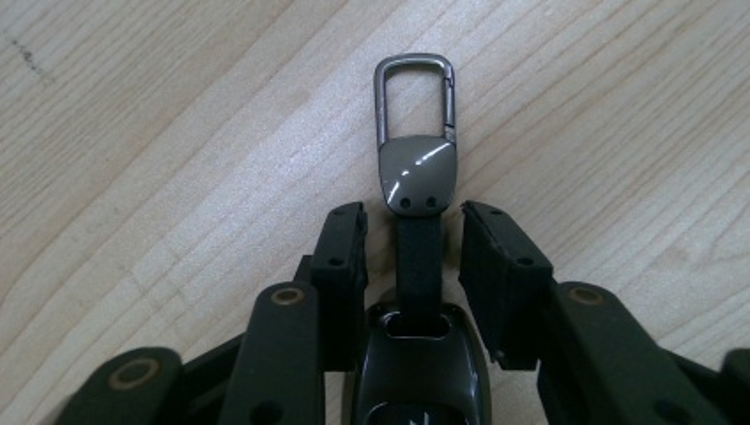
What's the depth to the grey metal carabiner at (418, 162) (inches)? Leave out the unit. 3.4
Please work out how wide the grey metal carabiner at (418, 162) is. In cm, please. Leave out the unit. 2.1
